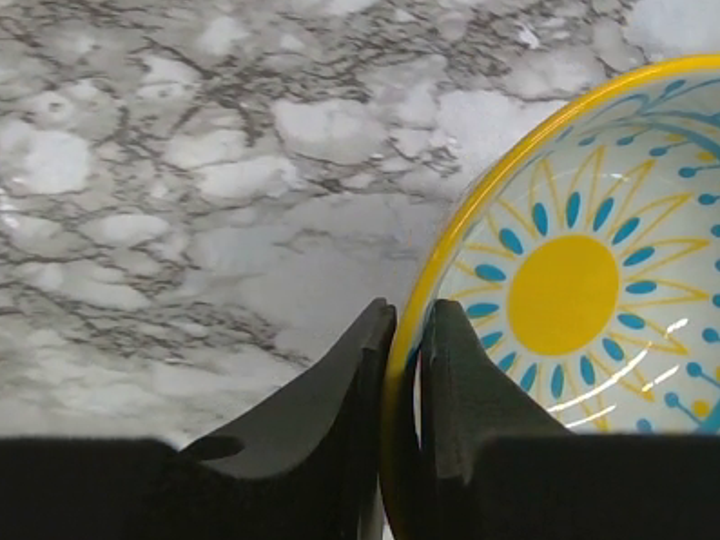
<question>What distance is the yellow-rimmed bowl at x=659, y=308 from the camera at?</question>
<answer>roughly 17.6 centimetres</answer>
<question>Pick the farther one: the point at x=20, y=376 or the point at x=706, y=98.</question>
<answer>the point at x=20, y=376</answer>
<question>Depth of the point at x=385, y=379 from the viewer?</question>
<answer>roughly 11.1 centimetres</answer>
